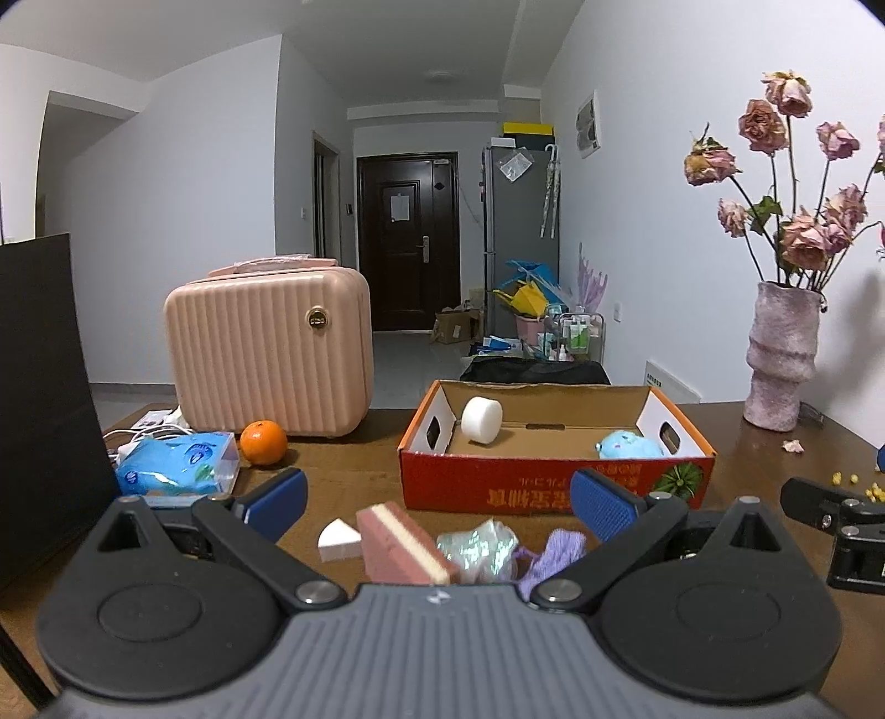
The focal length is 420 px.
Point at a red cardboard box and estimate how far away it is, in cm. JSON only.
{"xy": [553, 490], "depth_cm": 38.6}
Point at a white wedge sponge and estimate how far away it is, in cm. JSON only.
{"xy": [339, 537], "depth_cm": 34.6}
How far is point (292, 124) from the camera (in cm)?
260.8
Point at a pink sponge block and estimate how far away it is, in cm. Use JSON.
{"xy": [396, 545], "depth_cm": 26.8}
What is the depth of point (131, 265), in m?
2.589
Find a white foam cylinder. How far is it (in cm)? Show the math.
Location: (482, 421)
Edges: (477, 443), (486, 398)
Size in the image = √((486 − 477)² + (443 − 398)²) = 46 px
True size ≈ 6.2 cm
Depth = focal length × true size ÷ size in the image = 420 × 6.2 ÷ 46 = 56.6 cm
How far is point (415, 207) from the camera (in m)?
4.575
